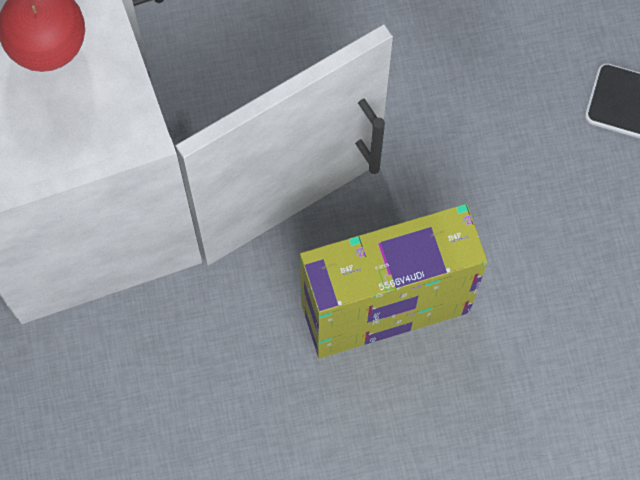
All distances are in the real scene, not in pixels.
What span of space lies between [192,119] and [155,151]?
37.9 cm

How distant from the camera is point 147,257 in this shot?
1.71 metres

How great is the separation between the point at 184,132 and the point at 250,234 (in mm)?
142

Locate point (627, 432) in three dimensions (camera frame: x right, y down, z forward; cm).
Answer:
(31.1, 19.5, 174.0)

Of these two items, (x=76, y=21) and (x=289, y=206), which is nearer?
(x=76, y=21)

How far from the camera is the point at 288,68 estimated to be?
6.070ft

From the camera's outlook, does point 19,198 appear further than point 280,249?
No

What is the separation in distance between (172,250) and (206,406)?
165 millimetres

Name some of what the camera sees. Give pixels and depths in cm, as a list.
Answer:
- box (391, 280): 157.9 cm

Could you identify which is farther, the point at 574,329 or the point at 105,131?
the point at 574,329

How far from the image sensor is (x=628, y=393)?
1.75 meters

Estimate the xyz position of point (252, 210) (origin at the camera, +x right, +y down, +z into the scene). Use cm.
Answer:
(-6.7, -2.9, 170.4)

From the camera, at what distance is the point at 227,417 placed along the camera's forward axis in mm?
1743

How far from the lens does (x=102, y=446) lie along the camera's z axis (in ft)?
5.69

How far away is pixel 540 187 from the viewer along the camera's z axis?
5.948 feet

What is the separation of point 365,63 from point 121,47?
0.700ft

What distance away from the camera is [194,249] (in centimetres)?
173.5

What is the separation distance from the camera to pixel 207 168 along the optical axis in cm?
151.6
